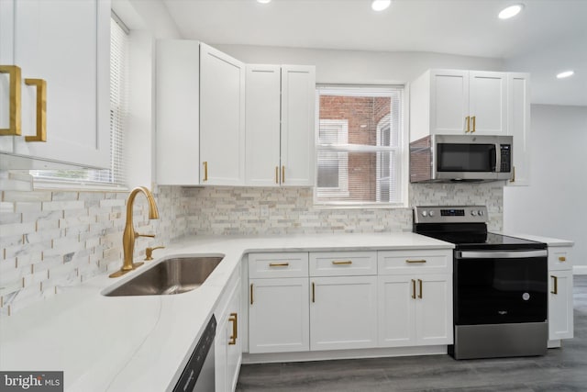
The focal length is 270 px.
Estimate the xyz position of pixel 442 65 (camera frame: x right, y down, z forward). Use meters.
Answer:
(1.52, -1.33, 2.73)

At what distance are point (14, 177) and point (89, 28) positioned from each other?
577 millimetres

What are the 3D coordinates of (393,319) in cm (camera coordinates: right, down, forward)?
(78, 96, 208)

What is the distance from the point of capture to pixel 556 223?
441 centimetres

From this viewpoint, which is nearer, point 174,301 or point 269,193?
point 174,301

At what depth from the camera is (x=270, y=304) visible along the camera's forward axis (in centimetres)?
200

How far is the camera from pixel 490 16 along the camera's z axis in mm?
2158

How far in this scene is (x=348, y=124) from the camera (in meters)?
2.78

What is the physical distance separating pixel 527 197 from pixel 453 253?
3460 mm

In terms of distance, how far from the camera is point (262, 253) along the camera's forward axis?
6.61ft

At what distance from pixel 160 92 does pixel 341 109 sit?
169 cm

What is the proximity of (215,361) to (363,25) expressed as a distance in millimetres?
2597

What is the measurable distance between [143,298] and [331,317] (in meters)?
1.44

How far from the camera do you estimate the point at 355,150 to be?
275 centimetres

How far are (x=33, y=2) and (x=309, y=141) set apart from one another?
1.88 m

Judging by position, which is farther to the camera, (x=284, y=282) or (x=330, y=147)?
(x=330, y=147)

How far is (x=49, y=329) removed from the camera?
2.61ft

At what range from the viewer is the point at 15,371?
1.94 feet

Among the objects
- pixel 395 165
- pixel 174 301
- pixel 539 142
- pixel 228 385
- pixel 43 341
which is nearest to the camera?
pixel 43 341

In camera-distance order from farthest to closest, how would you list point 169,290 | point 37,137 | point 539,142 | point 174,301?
point 539,142 > point 169,290 > point 174,301 > point 37,137

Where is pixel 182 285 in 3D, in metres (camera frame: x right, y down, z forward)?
(-0.71, 0.57, 1.72)

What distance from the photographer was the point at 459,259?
2066mm

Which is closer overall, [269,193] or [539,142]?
[269,193]
